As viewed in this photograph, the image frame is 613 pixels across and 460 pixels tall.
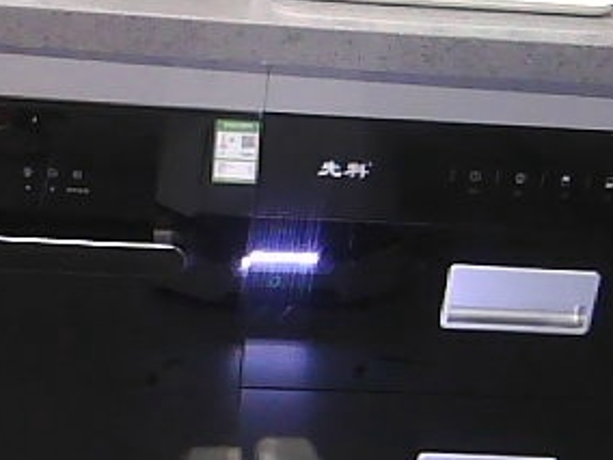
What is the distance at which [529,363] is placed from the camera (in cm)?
120.4

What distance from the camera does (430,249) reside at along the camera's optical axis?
1.13 meters

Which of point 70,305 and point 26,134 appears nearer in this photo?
point 26,134

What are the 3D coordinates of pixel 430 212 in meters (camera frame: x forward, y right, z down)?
(1.117, 0.128, -0.018)

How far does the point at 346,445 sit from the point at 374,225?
0.27 meters

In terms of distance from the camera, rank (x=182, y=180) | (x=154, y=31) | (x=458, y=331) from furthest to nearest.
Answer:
1. (x=458, y=331)
2. (x=182, y=180)
3. (x=154, y=31)

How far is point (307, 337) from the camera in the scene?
1.16 m

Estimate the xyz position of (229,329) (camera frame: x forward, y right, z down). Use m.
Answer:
(1.138, -0.082, 0.107)

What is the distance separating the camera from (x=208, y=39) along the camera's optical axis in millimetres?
1009

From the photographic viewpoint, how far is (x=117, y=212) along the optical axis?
1.07 metres

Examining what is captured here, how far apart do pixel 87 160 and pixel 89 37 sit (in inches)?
4.90

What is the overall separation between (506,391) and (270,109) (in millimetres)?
429

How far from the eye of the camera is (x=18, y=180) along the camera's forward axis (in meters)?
1.05

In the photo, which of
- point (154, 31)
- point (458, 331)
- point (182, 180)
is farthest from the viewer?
point (458, 331)

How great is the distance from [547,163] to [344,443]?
0.39 meters

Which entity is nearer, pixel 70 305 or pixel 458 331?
pixel 70 305

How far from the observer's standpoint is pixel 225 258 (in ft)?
3.63

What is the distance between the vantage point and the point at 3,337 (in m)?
1.10

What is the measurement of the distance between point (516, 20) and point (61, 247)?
52.3 cm

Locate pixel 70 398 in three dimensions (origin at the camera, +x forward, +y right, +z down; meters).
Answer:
(1.142, -0.256, 0.183)

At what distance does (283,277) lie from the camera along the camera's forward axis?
3.688 ft

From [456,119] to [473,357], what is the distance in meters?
0.28
